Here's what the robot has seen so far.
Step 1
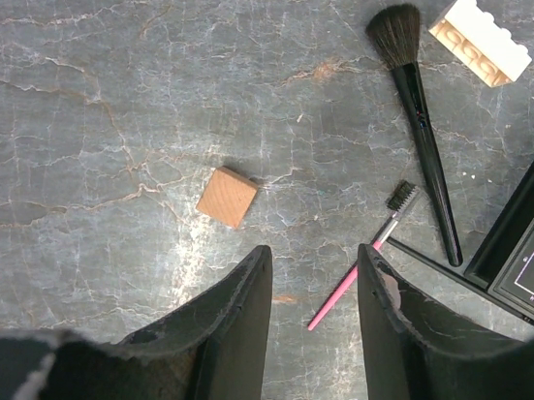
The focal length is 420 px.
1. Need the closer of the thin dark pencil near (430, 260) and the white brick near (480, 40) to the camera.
The white brick.
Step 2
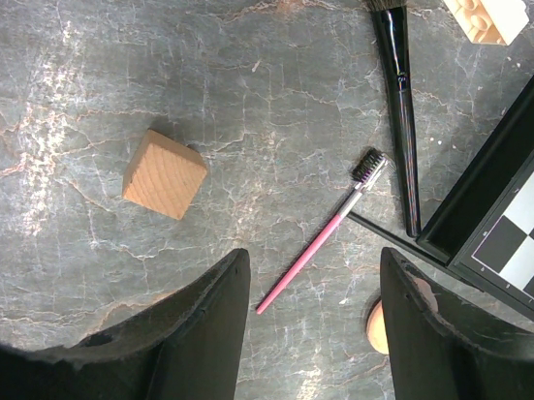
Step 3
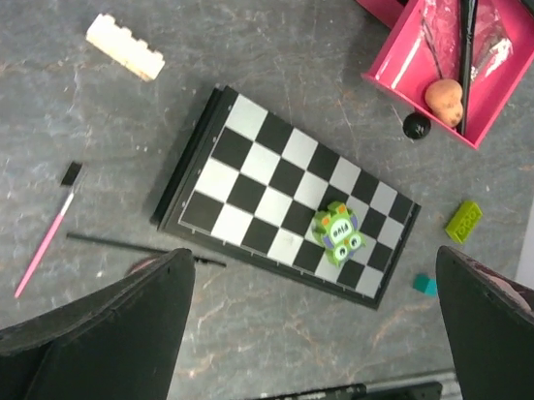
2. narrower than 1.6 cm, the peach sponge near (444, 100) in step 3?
No.
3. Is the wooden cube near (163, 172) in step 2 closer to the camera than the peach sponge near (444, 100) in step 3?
Yes.
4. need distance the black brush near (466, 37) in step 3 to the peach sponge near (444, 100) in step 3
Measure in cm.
Around 7.4 cm.
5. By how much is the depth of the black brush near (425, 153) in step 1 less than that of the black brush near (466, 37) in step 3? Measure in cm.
14.7 cm.
